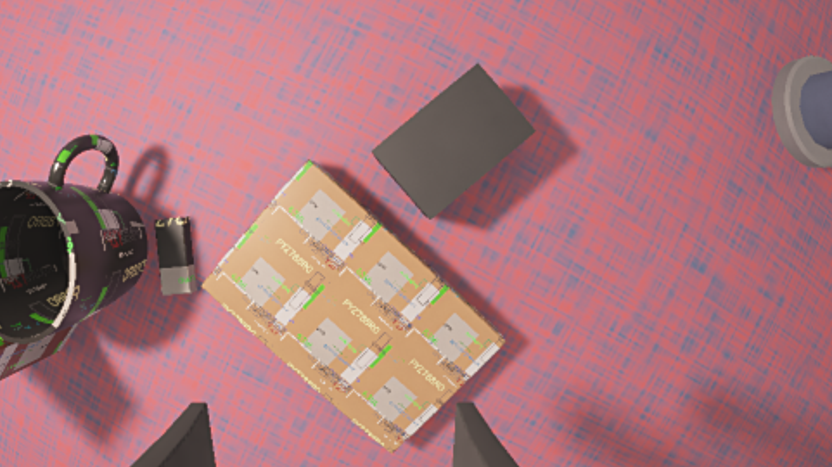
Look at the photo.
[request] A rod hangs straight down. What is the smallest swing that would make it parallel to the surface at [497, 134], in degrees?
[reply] roughly 90 deg
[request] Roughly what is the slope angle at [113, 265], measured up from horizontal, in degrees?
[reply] roughly 87 deg
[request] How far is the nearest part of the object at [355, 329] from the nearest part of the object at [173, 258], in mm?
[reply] roughly 17 millimeters
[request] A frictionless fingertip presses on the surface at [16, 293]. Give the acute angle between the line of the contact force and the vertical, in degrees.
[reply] roughly 88 deg
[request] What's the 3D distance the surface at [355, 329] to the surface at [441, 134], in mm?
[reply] roughly 128 millimeters
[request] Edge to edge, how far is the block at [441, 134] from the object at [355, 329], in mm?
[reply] roughly 22 millimeters
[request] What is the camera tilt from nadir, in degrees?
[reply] roughly 4 deg
